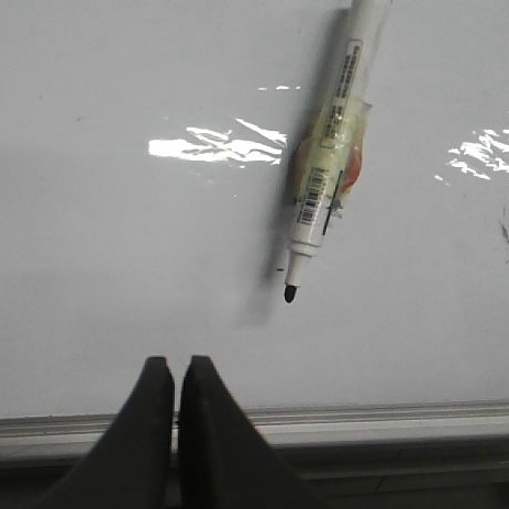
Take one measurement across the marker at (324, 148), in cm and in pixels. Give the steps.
Real size ≈ 2.5 cm
Opposite edges: (302, 144), (360, 155)
Apparent size = sqrt((360 - 302)^2 + (155 - 144)^2) = 59 px
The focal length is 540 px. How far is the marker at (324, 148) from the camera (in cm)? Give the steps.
Depth = focal length * real size / apparent size = 540 * 2.5 / 59 = 22.9 cm
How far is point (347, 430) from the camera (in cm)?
26.2
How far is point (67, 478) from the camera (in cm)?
7.1
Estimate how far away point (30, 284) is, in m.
0.236
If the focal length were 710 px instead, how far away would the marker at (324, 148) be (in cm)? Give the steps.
Depth = focal length * real size / apparent size = 710 * 2.5 / 59 = 30.1 cm
